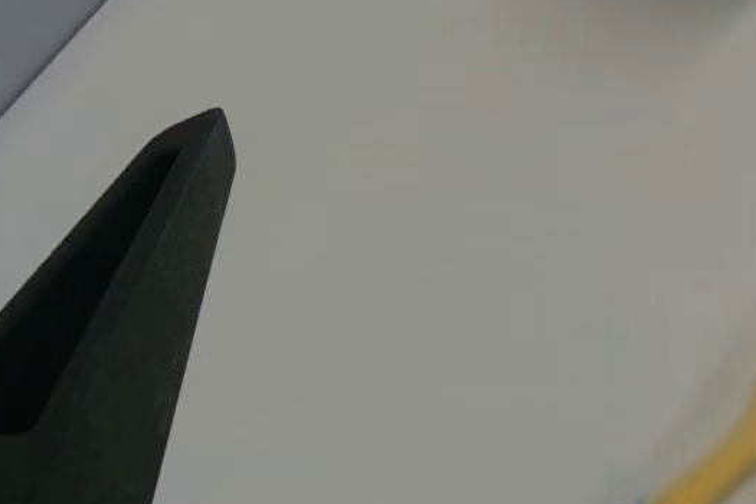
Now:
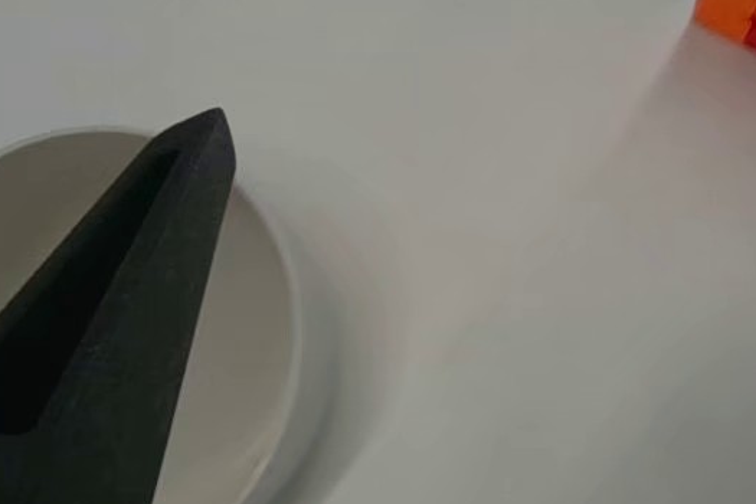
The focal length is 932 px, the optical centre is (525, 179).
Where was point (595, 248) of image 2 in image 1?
out of view
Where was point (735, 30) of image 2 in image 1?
out of view
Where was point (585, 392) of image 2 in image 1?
out of view
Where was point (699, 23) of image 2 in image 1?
out of view
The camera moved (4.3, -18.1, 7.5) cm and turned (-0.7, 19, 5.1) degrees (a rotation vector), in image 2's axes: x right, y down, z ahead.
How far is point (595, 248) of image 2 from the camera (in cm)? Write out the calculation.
Match in image 1: out of view, so can't triangulate
Depth ≈ 28.0 cm
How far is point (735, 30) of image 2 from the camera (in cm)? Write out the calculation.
Match in image 1: out of view, so can't triangulate
Depth ≈ 28.3 cm
